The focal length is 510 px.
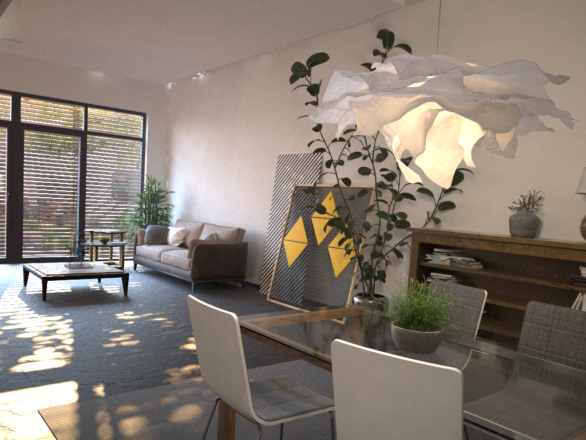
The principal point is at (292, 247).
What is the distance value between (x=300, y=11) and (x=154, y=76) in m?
4.34

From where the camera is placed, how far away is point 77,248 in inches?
266

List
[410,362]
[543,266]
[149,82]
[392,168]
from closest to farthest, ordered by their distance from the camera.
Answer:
[410,362]
[543,266]
[392,168]
[149,82]

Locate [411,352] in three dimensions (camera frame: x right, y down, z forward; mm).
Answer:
(526, 461, 2246)

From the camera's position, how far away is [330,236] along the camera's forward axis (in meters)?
6.23

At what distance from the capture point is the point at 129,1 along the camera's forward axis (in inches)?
218

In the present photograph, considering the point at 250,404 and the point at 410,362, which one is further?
the point at 250,404

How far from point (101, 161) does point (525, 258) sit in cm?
783

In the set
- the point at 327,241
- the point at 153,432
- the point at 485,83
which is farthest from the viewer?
the point at 327,241

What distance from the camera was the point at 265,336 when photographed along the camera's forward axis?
94.3 inches

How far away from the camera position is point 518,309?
4.20 metres

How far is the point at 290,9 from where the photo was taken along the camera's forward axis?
216 inches

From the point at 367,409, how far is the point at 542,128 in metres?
1.59

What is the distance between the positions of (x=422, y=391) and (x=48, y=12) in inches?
256

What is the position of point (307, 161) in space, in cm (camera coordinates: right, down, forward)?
(20, -116, 683)

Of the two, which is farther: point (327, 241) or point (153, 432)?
point (327, 241)

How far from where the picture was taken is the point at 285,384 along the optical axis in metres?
2.48

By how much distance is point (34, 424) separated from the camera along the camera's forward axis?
114 inches

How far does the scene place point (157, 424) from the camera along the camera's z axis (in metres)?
2.97

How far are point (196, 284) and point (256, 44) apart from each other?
3387 mm

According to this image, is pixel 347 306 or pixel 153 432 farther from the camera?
pixel 347 306

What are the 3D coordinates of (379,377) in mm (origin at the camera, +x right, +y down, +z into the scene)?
(263, 394, 1545)

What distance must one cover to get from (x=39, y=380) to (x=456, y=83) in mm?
3315
